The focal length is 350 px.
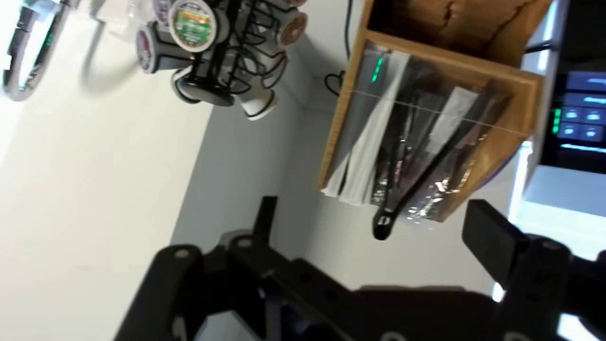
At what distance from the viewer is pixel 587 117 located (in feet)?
1.166

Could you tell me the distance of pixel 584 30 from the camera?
0.378 metres

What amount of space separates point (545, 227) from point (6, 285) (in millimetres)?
1415

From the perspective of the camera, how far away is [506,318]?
0.074 meters

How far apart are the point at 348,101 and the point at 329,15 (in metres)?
0.559

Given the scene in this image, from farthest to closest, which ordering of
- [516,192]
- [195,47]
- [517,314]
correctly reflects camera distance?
[516,192] > [195,47] > [517,314]

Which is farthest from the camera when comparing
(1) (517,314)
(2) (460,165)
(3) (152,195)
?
(3) (152,195)

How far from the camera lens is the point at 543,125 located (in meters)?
0.378

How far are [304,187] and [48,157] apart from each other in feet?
2.315

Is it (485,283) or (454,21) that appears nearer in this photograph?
(454,21)

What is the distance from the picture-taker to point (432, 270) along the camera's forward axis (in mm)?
941

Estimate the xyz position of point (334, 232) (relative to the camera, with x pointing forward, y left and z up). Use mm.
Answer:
(1041, -86, -183)

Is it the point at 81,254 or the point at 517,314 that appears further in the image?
the point at 81,254

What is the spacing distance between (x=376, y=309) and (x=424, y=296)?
0.022 m

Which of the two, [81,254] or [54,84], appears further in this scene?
[54,84]

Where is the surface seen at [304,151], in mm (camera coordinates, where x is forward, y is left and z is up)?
(1126, 7, 65)

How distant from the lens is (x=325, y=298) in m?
0.083

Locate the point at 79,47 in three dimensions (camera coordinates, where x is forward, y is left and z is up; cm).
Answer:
(96.0, 62.6, 34.3)

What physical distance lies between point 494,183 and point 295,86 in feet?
2.118

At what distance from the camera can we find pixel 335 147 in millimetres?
385

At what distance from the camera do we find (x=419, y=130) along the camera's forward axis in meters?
0.374

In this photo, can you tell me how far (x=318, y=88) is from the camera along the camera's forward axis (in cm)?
115.4

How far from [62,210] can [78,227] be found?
0.246 ft
